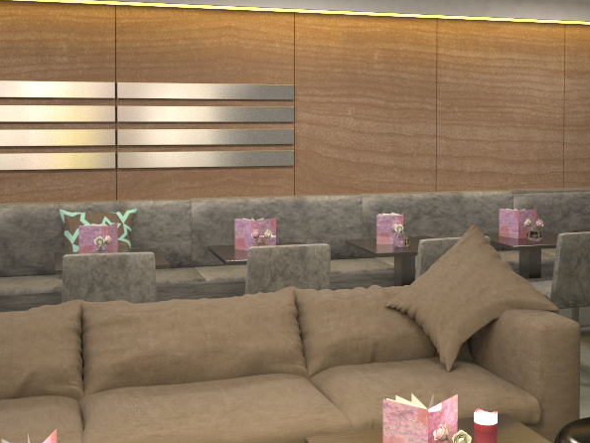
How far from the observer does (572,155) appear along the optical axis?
599 cm

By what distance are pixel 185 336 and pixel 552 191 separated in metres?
3.42

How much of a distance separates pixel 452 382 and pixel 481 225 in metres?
2.67

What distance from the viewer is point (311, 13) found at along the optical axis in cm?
538

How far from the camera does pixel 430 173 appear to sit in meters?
5.72

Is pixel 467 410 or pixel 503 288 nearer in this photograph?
pixel 467 410

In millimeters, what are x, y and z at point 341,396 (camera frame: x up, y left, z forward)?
(-593, -159, 3046)

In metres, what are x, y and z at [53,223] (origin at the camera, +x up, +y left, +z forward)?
(-0.01, 1.33, 4.95)

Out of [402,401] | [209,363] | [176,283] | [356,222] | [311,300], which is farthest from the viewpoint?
[356,222]

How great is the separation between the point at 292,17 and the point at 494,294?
2.69m

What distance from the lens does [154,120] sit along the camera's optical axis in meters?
5.19

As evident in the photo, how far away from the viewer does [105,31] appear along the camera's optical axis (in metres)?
5.07

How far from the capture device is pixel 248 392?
306 centimetres

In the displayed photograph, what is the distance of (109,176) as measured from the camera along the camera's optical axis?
17.0 feet

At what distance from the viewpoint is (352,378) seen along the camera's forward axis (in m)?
3.17

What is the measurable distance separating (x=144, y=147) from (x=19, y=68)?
0.82 metres

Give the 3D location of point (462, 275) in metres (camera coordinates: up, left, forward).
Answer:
(-0.20, -0.63, 3.31)

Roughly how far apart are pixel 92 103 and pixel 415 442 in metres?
3.35

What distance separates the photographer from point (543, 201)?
18.9ft

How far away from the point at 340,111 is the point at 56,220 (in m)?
1.82

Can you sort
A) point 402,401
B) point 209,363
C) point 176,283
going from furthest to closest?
point 176,283 > point 209,363 > point 402,401

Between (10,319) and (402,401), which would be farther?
(10,319)

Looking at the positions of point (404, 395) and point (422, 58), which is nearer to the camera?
point (404, 395)
